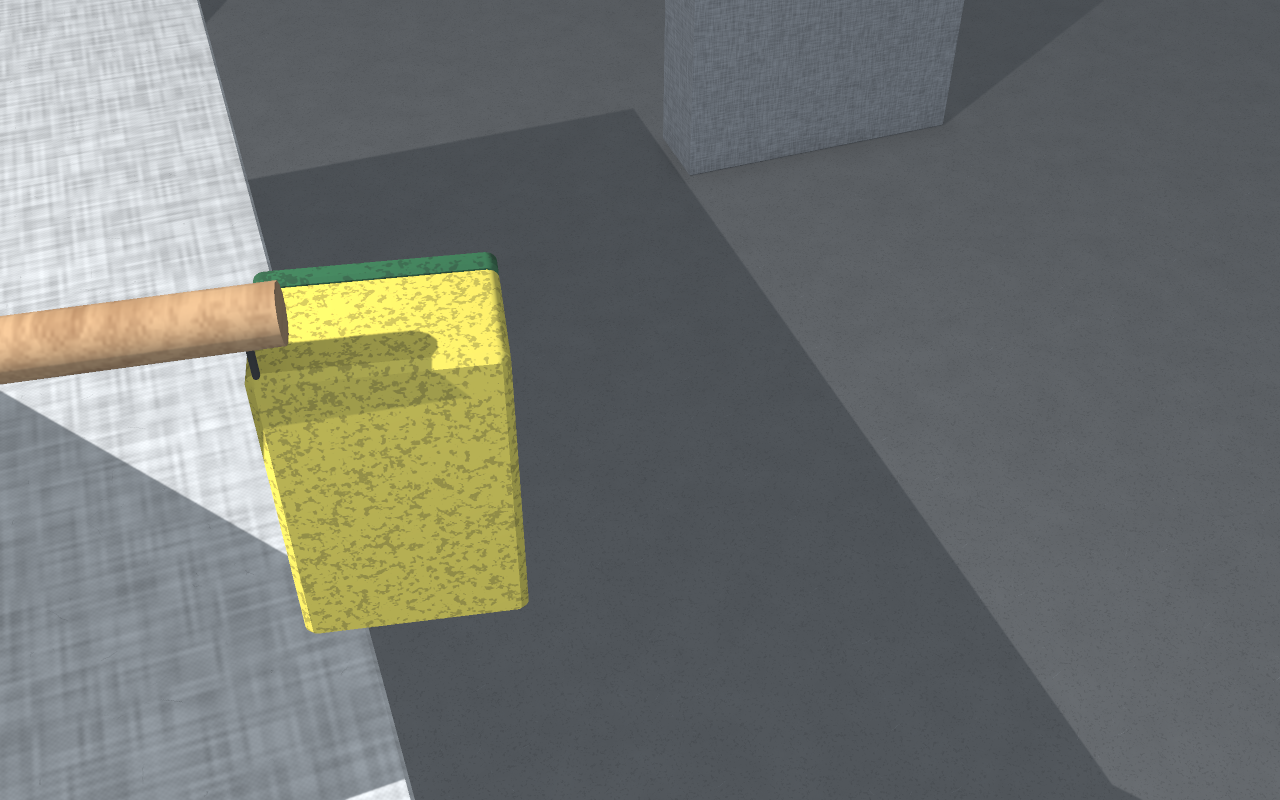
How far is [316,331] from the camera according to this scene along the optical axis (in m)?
0.294

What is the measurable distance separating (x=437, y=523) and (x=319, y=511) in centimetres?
2.8

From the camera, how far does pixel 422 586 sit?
333mm

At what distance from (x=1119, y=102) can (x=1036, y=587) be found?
127.4 cm

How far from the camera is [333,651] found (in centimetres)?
68.7

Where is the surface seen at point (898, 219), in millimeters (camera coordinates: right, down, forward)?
(440, -307, 2280)

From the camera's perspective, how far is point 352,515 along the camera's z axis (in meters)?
0.313

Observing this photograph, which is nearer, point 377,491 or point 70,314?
point 70,314

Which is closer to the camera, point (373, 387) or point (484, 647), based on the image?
point (373, 387)

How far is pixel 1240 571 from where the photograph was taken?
1701mm

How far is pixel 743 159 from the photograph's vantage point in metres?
2.392

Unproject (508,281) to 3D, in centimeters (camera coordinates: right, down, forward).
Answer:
(-21.1, -19.0, 214.9)

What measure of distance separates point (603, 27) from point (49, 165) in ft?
6.256

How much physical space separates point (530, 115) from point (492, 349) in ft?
7.582

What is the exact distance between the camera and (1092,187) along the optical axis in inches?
92.66

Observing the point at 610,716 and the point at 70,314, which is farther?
the point at 610,716

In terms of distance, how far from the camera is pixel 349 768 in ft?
2.088
